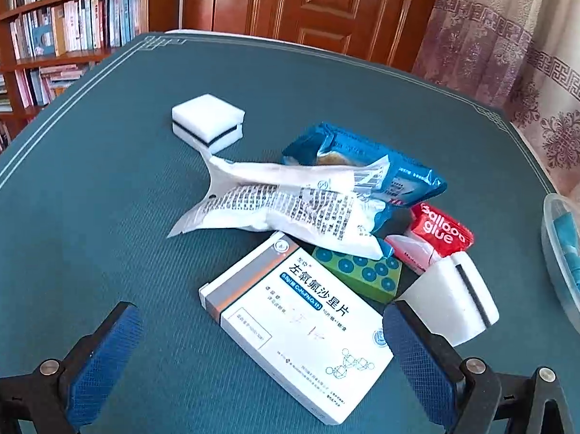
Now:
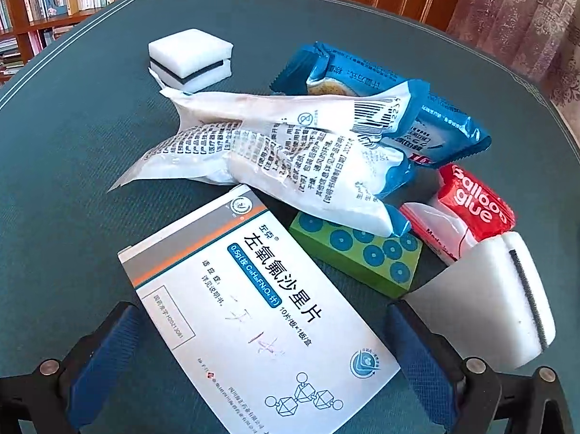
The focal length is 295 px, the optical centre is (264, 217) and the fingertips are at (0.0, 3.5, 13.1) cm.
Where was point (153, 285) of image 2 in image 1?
[234, 307]
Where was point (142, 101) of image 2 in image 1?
[170, 158]
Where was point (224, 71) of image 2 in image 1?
[237, 134]
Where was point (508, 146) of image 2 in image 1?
[474, 173]
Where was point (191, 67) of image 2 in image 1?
[213, 133]
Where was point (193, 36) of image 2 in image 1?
[209, 102]
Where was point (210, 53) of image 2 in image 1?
[227, 119]
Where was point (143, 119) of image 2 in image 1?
[176, 174]
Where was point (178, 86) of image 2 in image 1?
[203, 148]
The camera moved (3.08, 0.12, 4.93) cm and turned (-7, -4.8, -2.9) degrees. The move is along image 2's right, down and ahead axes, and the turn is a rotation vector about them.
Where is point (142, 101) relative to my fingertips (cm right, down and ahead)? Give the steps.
In image 1: (170, 158)
Lens distortion: too large to triangulate
Estimated depth ≈ 18.7 cm
Right of the camera ≈ -8.7 cm
Down from the camera ≈ -8.3 cm
Offset = (right, down, depth) − fingertips = (-8.7, -8.3, 18.7) − (0.0, 3.5, 13.1) = (-8.7, -11.8, 5.6) cm
If I closed now, would that point be between the fingertips? no
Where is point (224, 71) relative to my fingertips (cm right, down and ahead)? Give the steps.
In image 1: (237, 134)
Lens distortion: too large to triangulate
Estimated depth ≈ 19.8 cm
Right of the camera ≈ -3.0 cm
Down from the camera ≈ -10.9 cm
Offset = (right, down, depth) − fingertips = (-3.0, -10.9, 19.8) − (0.0, 3.5, 13.1) = (-3.0, -14.4, 6.7) cm
If I closed now, would that point be between the fingertips? no
